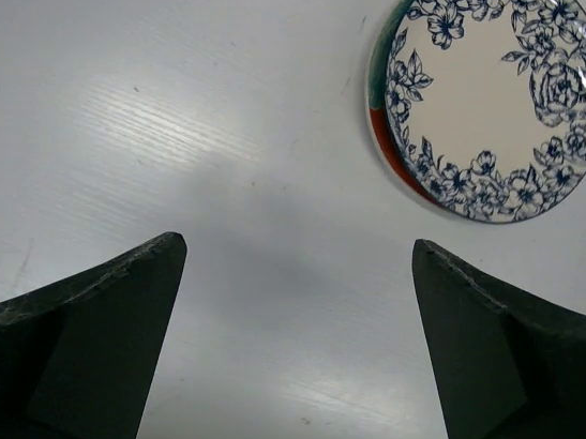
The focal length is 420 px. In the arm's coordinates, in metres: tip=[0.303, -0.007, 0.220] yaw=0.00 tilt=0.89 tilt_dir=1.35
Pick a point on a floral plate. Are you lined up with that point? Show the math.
Floral plate: pixel (497, 81)
Where the gripper would land if lowered straight down: (242, 212)
Error right in the picture: about 0.212 m
Error up in the picture: about 0.114 m
Picture right, in the arm's axes = (cos(yaw), sin(yaw)) = (cos(0.00), sin(0.00)) = (1.000, 0.000)
Picture up, in the arm's axes = (-sin(yaw), cos(yaw)) = (0.000, 1.000)
Move = error right * picture right + error up * picture up = 0.212 * (1.000, 0.000) + 0.114 * (0.000, 1.000) = (0.212, 0.114) m
Target = tip + move = (0.303, -0.007) + (0.212, 0.114) = (0.515, 0.107) m
Length of the move = sqrt(0.212^2 + 0.114^2) = 0.241 m
Lined up (within 0.02 m)? 0.241 >= 0.02, so no
